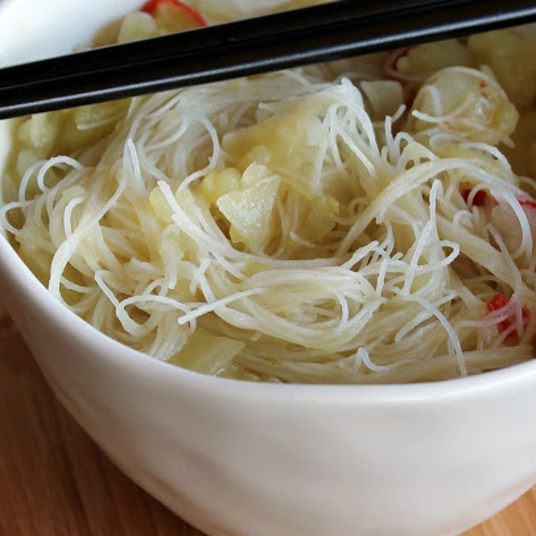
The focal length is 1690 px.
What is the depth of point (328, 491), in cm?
24.8
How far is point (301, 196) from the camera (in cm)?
28.6
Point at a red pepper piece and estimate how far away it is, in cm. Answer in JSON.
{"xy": [173, 13], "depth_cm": 31.2}
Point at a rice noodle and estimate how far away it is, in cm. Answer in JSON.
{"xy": [309, 246], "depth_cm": 28.4}
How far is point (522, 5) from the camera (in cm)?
28.7
